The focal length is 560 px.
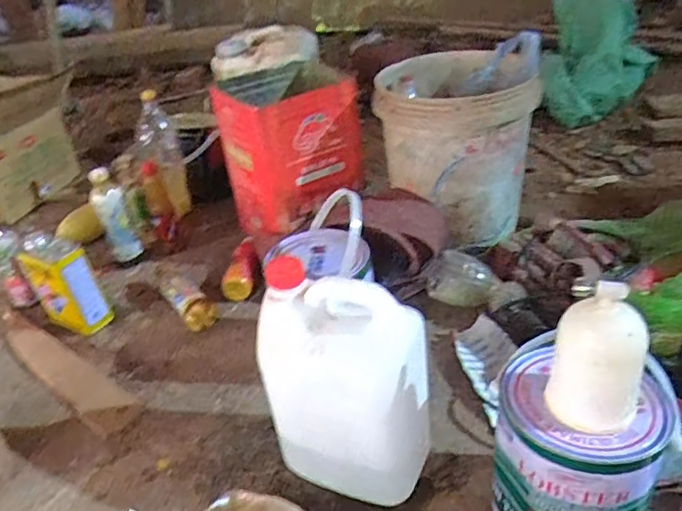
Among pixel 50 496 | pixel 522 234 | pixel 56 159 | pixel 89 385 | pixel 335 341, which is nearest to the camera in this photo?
pixel 335 341

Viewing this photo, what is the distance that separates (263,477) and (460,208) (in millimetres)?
613

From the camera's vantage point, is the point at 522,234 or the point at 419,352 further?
the point at 522,234

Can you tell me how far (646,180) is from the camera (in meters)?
1.39

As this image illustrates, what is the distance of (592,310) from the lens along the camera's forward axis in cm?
51.2

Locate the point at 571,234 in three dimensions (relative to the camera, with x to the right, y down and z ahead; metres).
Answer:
(0.405, -0.036, 0.992)

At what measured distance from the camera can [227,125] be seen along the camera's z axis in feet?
3.81

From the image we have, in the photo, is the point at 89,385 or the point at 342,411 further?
the point at 89,385

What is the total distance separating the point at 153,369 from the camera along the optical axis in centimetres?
97.8

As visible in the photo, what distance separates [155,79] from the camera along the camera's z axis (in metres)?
2.42

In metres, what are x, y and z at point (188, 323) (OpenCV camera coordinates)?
(-0.278, 0.124, 1.031)

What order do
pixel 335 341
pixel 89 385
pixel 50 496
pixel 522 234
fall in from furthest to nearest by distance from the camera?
pixel 522 234
pixel 89 385
pixel 50 496
pixel 335 341

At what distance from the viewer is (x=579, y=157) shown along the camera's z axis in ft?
5.06

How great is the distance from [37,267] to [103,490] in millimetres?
439

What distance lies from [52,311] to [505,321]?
2.768 ft

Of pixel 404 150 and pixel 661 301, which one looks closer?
pixel 661 301

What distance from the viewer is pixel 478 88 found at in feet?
3.54

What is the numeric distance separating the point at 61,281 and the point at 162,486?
442 mm

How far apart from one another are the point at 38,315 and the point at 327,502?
0.79 meters

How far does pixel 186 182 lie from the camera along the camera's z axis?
1.46 meters

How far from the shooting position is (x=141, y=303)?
3.767 ft

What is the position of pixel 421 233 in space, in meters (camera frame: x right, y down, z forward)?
(0.161, -0.043, 1.128)

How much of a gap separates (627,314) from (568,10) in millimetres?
1552
